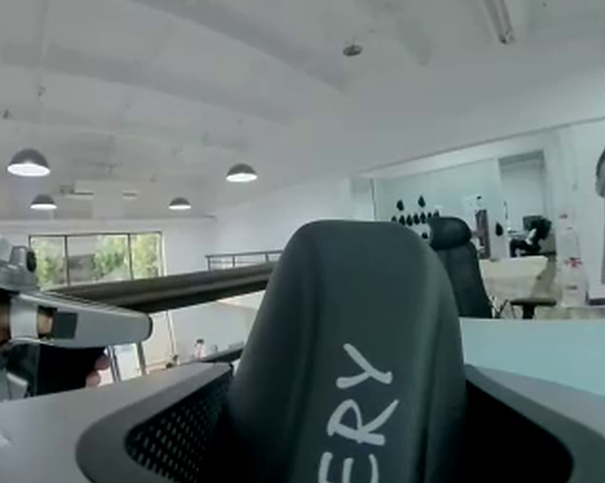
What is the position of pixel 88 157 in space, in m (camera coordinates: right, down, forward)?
(-4.361, -1.614, 5.089)

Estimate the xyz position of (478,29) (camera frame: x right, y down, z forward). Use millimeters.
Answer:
(2029, -2550, 2509)

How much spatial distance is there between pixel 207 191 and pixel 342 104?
4.105 meters

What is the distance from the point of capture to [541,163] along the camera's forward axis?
12.687ft

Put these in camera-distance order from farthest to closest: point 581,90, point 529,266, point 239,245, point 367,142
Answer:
1. point 239,245
2. point 367,142
3. point 581,90
4. point 529,266

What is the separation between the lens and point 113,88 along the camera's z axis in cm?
333.2

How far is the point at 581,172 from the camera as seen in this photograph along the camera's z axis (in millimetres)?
2263

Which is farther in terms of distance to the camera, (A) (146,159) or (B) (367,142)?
(A) (146,159)

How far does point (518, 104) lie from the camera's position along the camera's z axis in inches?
100.65

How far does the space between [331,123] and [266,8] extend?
221.6cm

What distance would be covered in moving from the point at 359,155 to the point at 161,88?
2.990m

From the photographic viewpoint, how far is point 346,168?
14.296ft

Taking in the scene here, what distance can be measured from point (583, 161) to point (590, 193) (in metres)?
0.384

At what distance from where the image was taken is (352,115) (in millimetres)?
4198

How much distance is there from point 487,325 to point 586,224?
303.4 cm

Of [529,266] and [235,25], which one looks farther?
[235,25]

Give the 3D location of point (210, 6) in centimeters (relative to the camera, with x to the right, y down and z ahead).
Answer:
(-103.0, -239.9, 242.5)

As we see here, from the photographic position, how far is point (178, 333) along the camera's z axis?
22.237 ft

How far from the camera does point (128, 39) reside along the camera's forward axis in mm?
2603

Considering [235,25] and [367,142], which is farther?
[367,142]

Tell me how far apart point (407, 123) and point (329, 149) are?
1.404 metres

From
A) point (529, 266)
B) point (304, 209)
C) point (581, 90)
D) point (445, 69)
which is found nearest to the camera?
point (529, 266)

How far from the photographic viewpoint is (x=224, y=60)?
3.237m
